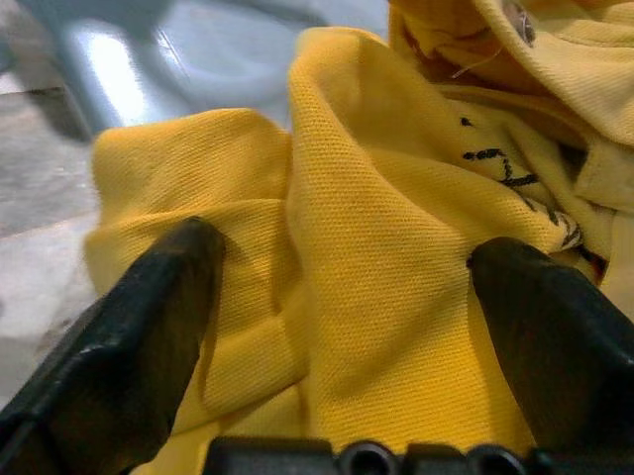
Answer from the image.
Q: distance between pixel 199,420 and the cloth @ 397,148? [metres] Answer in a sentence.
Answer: Pixel 199,420 and the cloth @ 397,148 are 0.09 metres apart.
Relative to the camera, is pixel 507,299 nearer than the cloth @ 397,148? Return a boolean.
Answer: true
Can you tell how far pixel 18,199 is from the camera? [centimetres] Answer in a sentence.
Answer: From the lens, pixel 18,199 is about 76 centimetres away.
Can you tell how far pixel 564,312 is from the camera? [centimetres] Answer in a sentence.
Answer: Seen from the camera, pixel 564,312 lies at a depth of 7 centimetres.
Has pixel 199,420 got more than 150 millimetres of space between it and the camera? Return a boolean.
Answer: false
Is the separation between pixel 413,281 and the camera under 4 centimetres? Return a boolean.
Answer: false
